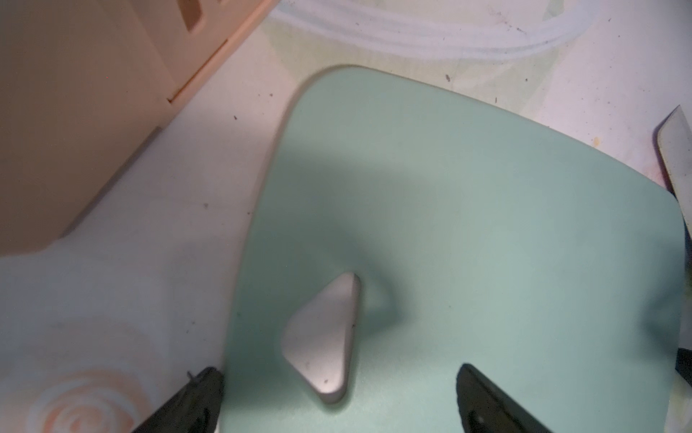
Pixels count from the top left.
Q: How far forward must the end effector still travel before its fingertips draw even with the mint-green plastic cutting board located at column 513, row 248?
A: 5.6 centimetres from the fingertips.
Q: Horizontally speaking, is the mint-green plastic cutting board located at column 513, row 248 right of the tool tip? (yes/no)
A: Yes.
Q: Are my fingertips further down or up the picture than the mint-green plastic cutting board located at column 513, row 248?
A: The fingertips are further down in the picture.
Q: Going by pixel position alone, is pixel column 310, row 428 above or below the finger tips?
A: Pixel column 310, row 428 appears below the finger tips in the photo.
